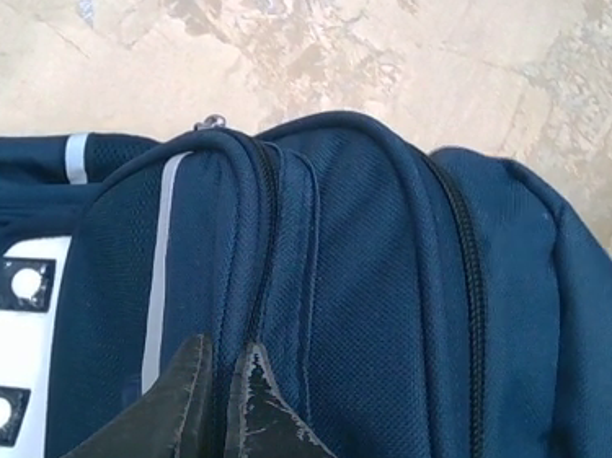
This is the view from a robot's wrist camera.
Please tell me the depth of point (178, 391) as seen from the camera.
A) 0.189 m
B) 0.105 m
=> B) 0.105 m
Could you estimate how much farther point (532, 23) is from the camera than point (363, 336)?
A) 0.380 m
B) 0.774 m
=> A) 0.380 m
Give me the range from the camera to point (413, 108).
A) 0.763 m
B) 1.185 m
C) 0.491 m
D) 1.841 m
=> C) 0.491 m
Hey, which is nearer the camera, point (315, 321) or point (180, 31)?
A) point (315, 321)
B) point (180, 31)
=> A) point (315, 321)
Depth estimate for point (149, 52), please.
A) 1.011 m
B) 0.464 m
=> B) 0.464 m
